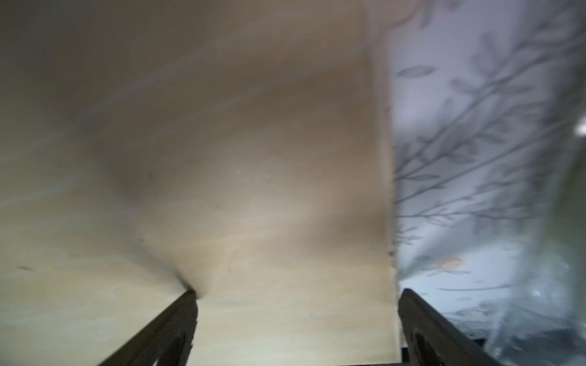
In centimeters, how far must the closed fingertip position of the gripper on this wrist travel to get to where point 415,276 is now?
5.8

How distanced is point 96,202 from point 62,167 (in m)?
0.01

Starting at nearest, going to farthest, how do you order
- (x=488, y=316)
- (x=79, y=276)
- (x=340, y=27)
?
1. (x=340, y=27)
2. (x=79, y=276)
3. (x=488, y=316)

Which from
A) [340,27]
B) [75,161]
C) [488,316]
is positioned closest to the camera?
[340,27]

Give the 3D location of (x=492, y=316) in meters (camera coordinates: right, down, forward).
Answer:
(0.121, 0.076, 0.126)

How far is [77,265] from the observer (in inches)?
3.60

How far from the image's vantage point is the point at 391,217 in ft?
0.24

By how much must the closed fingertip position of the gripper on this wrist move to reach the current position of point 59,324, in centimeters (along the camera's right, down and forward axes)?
(-15.5, 3.5, 3.9)

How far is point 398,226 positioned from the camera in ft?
0.25

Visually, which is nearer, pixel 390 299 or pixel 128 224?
pixel 128 224

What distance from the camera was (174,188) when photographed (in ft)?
0.22

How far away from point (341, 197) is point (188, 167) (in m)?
0.05

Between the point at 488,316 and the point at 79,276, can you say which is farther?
the point at 488,316

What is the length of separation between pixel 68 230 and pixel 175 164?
58 millimetres

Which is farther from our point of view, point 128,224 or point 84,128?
point 128,224

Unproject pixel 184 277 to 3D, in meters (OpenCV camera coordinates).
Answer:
(-0.053, 0.041, 0.097)

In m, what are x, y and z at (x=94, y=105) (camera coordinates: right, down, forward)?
(-0.049, -0.018, 0.050)

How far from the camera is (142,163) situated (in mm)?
60

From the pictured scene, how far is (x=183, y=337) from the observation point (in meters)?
0.09

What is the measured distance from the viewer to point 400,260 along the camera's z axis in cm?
9.0

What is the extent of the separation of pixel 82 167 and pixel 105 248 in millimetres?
40

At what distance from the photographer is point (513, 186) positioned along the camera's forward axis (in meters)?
0.06

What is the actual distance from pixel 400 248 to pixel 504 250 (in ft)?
0.14

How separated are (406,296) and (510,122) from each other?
0.07 m

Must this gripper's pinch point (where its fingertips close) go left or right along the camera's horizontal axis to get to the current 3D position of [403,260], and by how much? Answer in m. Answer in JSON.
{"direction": "right", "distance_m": 0.047}

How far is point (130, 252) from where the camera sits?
86 mm

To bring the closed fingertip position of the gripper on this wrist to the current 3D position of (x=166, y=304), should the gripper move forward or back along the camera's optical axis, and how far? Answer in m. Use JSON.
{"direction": "forward", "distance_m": 0.021}
